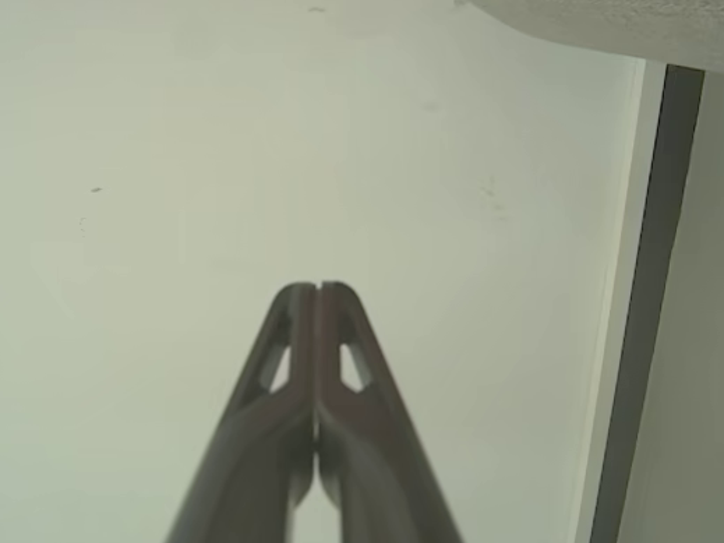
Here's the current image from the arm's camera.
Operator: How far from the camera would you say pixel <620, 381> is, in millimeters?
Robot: It's about 801 millimeters away.
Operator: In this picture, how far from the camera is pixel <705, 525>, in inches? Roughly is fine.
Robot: 28 inches, roughly.
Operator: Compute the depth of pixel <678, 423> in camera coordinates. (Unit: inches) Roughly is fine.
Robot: About 30 inches.
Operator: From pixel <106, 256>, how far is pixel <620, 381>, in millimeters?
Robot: Approximately 593 millimeters.
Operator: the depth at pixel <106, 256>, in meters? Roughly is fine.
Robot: Pixel <106, 256> sits about 0.65 meters away.
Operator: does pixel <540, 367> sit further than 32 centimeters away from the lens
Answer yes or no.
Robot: Yes
